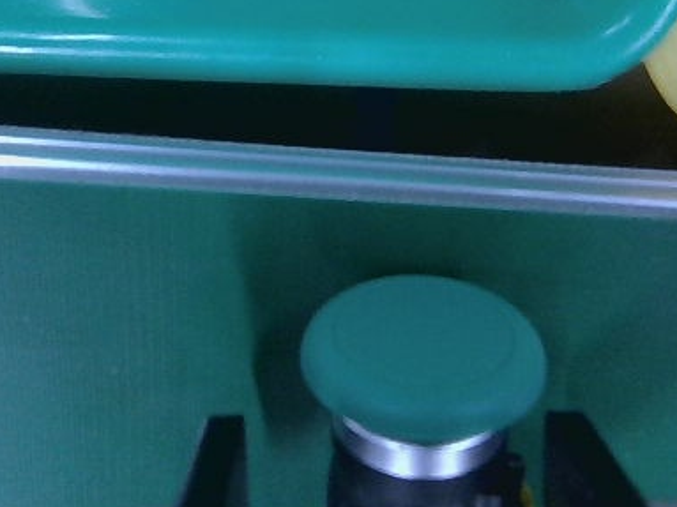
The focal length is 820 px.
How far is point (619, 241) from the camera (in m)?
0.144
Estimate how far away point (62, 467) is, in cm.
15.9
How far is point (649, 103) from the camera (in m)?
0.199
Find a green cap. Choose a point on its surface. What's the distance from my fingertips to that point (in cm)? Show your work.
Where the fingertips would meet: at (392, 456), depth ≈ 16.0 cm
Green cap: at (425, 359), depth ≈ 13.7 cm
Ahead = object depth - fingertip depth = 13.7 - 16.0 = -2.3 cm
Right of the fingertips ≈ 0.4 cm
Down from the fingertips ≈ -2.5 cm
Straight-line distance = √(ahead² + right² + down²) = √((-2.3)² + 0.4² + (-2.5)²) = 3.4 cm
